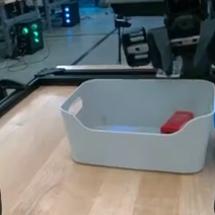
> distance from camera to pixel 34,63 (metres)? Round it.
4.26 metres
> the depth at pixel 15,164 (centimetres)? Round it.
46 centimetres
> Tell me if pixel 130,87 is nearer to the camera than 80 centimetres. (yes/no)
Yes
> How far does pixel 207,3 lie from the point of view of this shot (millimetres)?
464 millimetres
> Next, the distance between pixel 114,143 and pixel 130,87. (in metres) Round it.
0.14 metres
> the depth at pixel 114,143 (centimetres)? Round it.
42 centimetres
